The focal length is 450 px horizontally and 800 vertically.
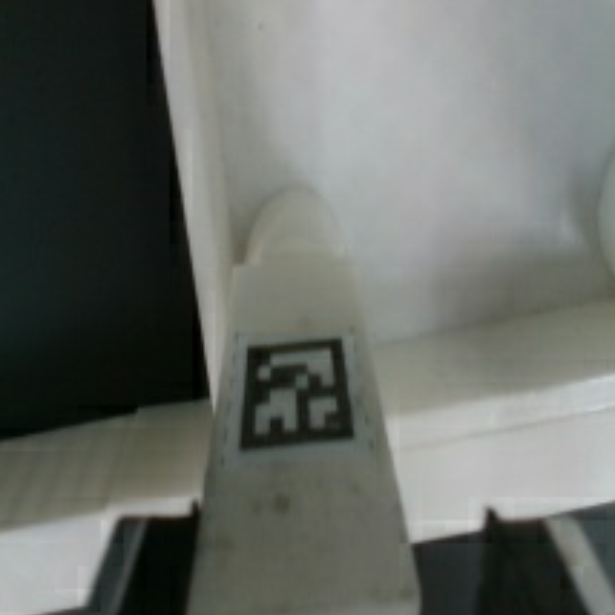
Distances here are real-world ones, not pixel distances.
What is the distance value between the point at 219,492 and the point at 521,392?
0.100 m

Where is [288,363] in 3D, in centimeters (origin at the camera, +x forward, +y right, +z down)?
(9.2, -0.4, 0.6)

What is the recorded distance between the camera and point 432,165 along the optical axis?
142mm

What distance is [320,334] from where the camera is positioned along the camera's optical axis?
0.098 m

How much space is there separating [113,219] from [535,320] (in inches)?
5.52

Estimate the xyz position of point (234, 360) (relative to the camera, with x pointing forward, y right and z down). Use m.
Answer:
(0.091, -0.015, 0.006)

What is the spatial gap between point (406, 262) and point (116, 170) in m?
0.094

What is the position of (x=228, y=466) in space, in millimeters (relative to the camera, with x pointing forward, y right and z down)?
(69, -12, 14)

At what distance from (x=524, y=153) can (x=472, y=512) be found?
0.065m

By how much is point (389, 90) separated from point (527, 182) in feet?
0.157

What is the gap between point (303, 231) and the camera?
0.129m

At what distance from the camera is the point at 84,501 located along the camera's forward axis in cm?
14.3

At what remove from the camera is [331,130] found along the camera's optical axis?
0.455ft

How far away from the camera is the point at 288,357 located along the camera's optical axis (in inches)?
3.68

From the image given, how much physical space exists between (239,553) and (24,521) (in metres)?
0.115

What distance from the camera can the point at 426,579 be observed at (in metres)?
0.185

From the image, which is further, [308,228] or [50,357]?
[50,357]

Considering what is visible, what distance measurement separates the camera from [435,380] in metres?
0.141

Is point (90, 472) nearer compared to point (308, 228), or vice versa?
point (308, 228)

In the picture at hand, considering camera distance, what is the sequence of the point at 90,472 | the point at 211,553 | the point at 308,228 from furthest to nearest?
the point at 90,472
the point at 308,228
the point at 211,553

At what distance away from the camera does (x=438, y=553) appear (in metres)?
0.181

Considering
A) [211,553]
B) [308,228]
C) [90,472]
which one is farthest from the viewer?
[90,472]

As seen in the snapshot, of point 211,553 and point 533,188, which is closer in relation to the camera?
point 211,553
